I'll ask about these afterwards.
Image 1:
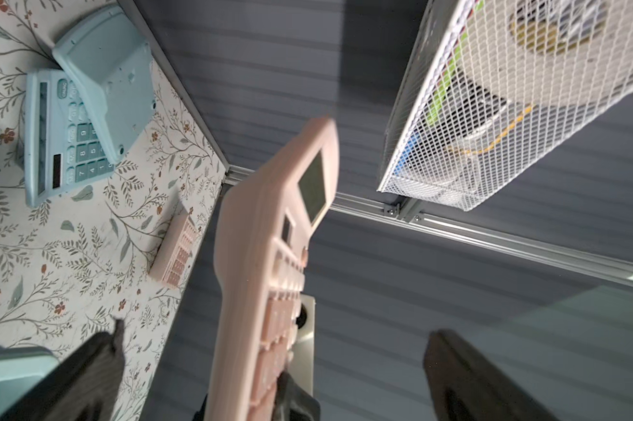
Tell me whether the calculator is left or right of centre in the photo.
left
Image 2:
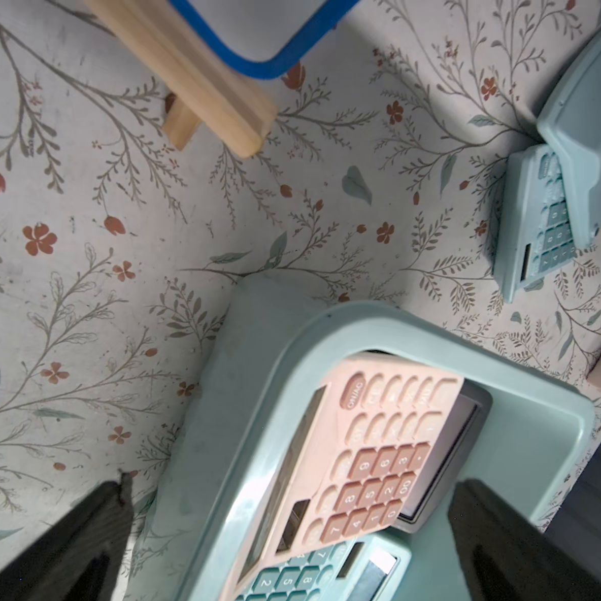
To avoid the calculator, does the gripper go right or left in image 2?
left
